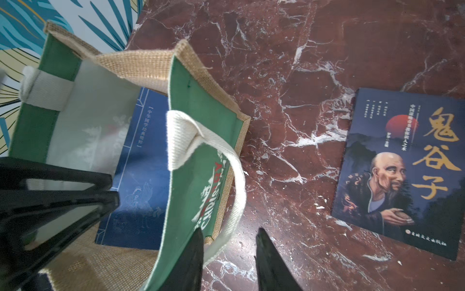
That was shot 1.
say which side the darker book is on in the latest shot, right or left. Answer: Right.
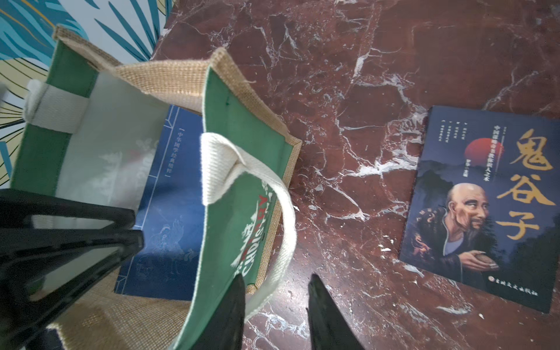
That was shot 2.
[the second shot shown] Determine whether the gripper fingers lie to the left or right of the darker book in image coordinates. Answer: Left.
